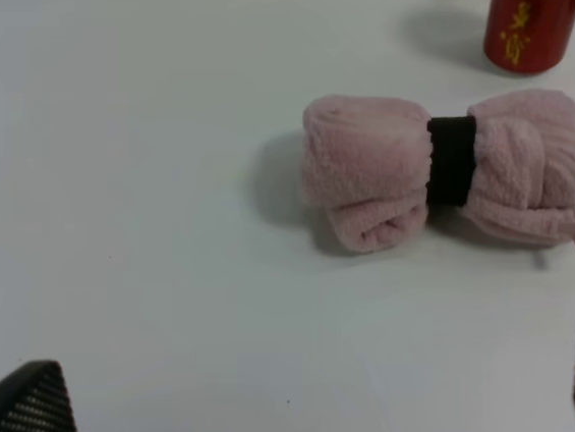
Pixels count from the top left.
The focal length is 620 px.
**Question:** How far is the spot at (297,367) from me, looking through this camera?
**Answer:** 379 millimetres

**Question:** Straight-line distance, the spot at (297,367) to the spot at (3,118)?
**Answer:** 333 millimetres

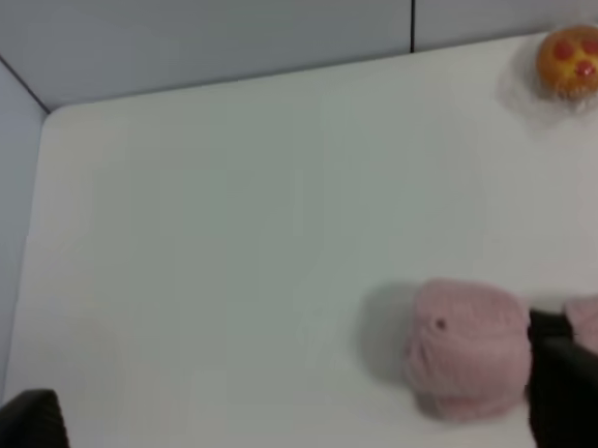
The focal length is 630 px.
**Question:** How far is the spot at (212,287) from me, looking through this camera?
**Answer:** 566 millimetres

**Question:** Straight-line distance, the spot at (212,287) to the spot at (266,122)?
**Answer:** 181 millimetres

